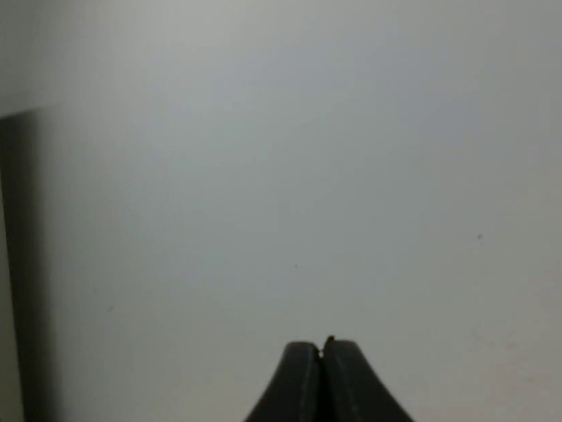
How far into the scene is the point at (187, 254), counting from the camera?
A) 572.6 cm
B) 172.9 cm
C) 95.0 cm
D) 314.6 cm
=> C
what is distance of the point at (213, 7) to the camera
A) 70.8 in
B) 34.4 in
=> B
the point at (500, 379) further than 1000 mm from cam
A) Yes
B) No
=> B
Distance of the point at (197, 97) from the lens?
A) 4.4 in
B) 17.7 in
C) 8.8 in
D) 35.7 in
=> D
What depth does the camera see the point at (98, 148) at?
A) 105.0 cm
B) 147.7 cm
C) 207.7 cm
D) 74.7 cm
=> A
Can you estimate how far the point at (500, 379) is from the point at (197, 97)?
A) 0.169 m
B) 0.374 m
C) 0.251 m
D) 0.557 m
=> D
